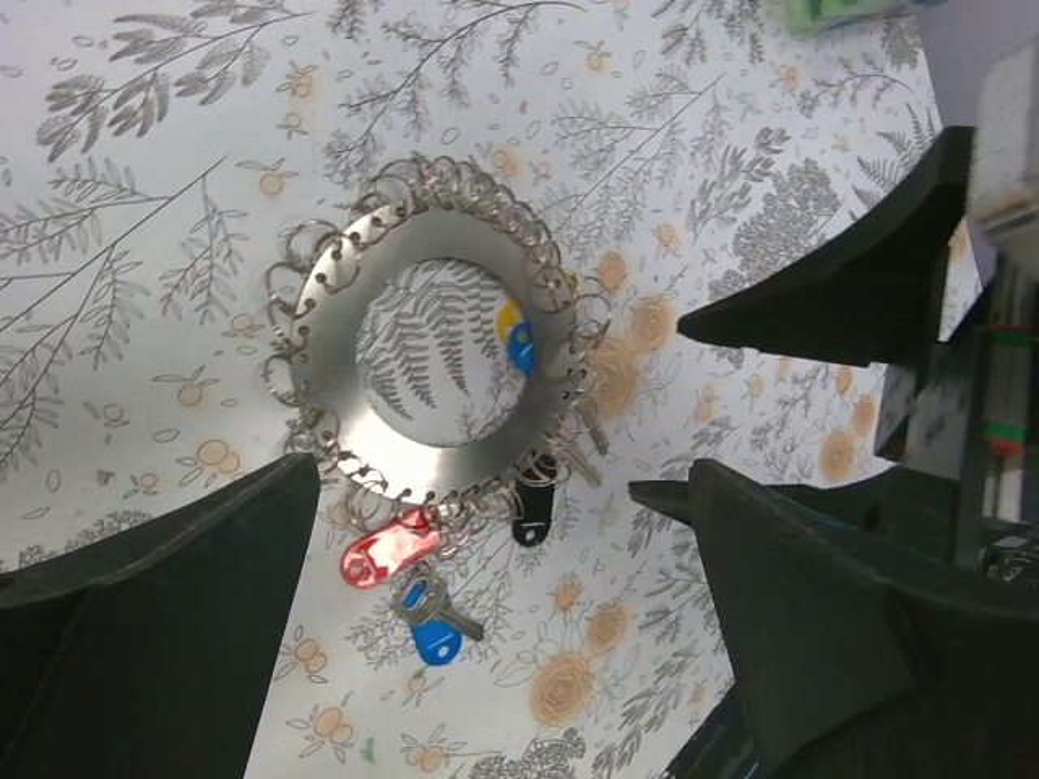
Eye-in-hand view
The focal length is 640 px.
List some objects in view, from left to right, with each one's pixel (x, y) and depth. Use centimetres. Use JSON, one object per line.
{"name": "metal ring", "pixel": [296, 398], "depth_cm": 26.2}
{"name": "metal ring", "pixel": [331, 372], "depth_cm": 26.7}
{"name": "metal ring", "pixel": [372, 482], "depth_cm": 28.0}
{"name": "red key tag", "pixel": [382, 554], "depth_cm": 28.5}
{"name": "metal key", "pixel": [426, 599], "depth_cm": 29.6}
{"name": "blue key tag", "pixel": [437, 641], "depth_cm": 30.4}
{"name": "metal ring", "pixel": [447, 550], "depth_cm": 30.4}
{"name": "yellow key tag", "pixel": [508, 317], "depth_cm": 30.8}
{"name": "blue key tag", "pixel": [520, 348], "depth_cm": 30.9}
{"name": "black key tag", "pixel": [531, 529], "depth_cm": 32.5}
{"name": "metal ring", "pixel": [539, 479], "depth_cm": 31.7}
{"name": "metal key", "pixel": [569, 453], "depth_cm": 33.2}
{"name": "metal key", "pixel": [585, 408], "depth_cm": 33.7}

